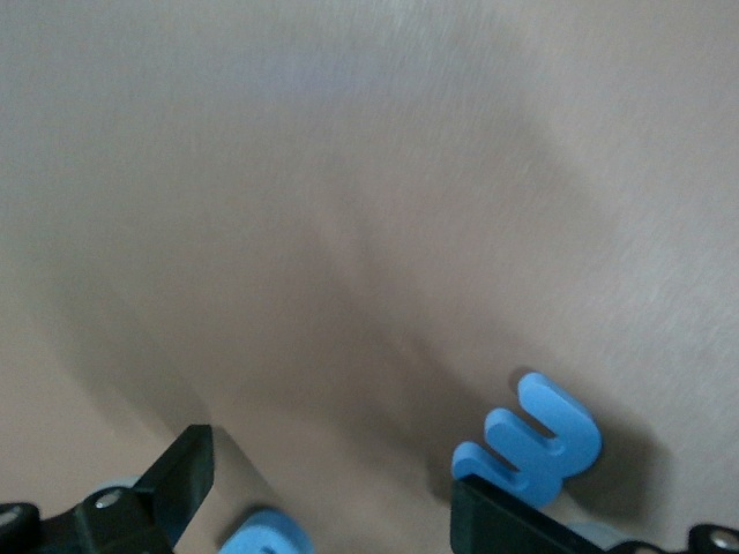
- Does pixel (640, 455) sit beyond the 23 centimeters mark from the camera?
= no
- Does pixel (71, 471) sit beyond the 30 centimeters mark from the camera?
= no
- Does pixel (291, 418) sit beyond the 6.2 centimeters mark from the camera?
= yes
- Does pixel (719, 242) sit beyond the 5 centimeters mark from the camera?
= yes
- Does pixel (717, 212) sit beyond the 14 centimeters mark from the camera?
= no
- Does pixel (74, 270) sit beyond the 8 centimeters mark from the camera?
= yes
